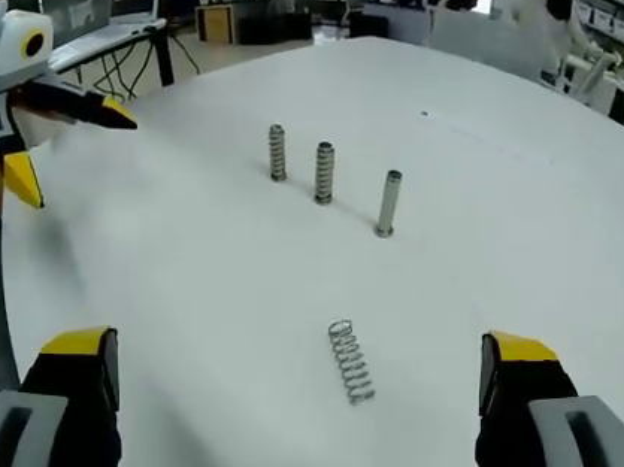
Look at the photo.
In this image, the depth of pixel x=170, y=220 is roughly 0.27 m.
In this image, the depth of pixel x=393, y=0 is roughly 3.96 m.
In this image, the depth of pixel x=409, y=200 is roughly 0.30 m.
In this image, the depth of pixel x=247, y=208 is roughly 0.29 m.
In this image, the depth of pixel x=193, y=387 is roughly 0.17 m.
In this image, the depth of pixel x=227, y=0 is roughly 4.09 m.
